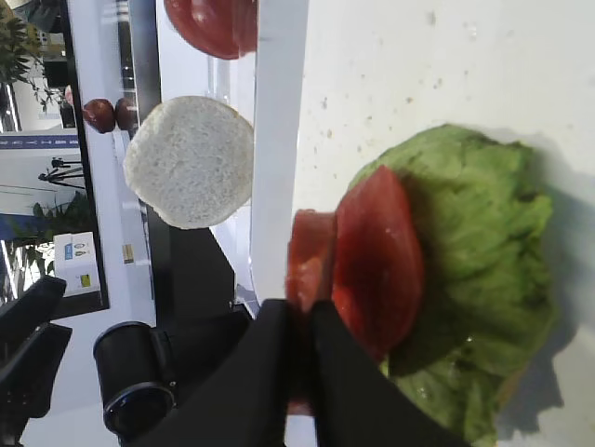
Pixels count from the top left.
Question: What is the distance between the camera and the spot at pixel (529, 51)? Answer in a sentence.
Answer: From where the picture was taken, the spot at pixel (529, 51) is about 0.12 meters away.

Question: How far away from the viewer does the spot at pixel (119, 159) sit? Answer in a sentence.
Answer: The photo places the spot at pixel (119, 159) at a depth of 1.06 meters.

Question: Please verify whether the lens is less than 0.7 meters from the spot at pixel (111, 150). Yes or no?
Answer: No.

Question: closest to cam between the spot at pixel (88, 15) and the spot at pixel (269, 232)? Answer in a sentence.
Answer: Checking the spot at pixel (88, 15) against the spot at pixel (269, 232), the one with less depth is the spot at pixel (269, 232).

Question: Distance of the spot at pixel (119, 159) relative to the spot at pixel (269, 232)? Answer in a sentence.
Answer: The distance of the spot at pixel (269, 232) from the spot at pixel (119, 159) is about 0.88 meters.

